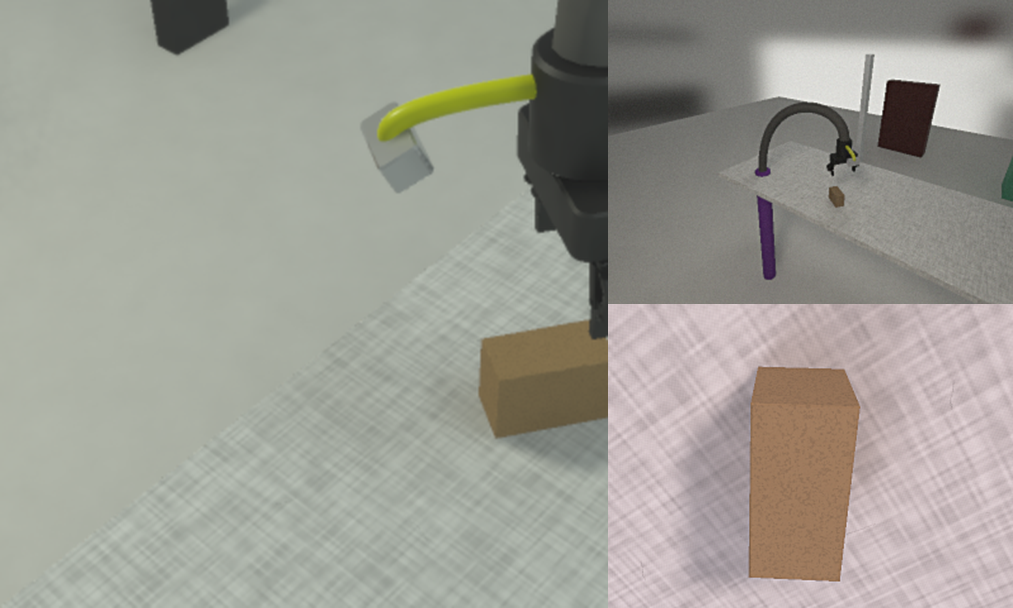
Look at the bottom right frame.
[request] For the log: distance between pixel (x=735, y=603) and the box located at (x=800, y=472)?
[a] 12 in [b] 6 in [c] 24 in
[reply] b
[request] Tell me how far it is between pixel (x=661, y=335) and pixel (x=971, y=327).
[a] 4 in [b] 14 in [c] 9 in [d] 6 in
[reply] d
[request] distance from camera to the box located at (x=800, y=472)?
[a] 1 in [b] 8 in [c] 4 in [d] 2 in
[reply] b
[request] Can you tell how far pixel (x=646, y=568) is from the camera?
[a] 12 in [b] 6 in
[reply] a
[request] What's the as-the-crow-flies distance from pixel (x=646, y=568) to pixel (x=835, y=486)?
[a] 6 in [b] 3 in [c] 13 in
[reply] a
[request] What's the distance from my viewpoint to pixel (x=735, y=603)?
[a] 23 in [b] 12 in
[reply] b
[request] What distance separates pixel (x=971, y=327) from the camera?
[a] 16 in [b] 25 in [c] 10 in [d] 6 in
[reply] c
